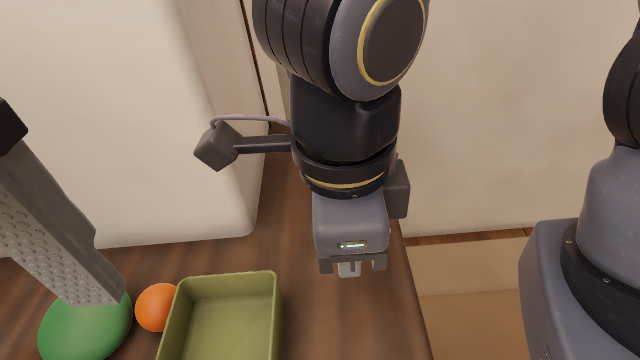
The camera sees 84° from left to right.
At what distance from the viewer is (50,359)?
1.016ft

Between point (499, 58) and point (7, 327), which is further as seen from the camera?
point (499, 58)

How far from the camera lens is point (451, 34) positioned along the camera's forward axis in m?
0.819

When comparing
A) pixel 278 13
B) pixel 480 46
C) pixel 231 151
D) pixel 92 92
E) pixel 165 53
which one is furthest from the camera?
pixel 480 46

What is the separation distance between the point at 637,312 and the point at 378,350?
0.203 meters

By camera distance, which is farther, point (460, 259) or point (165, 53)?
point (460, 259)

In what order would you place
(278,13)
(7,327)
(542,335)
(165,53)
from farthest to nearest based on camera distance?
(7,327) > (542,335) > (165,53) > (278,13)

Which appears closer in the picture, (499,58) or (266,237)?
(266,237)

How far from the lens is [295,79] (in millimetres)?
213

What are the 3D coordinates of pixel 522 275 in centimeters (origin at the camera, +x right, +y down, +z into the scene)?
(23.1, 10.9, 40.5)

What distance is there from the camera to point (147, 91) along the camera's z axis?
295mm

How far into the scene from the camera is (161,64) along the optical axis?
279 millimetres

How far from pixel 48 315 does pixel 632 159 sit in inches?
20.67

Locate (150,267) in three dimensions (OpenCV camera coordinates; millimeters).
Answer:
(-194, 100, 406)

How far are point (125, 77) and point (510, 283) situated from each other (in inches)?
47.73

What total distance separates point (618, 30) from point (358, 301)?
3.063 ft

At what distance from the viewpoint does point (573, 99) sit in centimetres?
94.5

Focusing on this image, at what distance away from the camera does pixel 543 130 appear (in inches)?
39.81

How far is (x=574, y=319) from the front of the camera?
0.308 meters

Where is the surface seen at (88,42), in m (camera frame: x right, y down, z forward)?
(-0.174, -0.103, 0.266)

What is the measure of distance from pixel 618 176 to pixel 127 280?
0.488 meters

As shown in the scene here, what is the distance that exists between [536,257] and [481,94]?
66.8 centimetres

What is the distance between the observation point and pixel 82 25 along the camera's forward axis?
0.846 ft
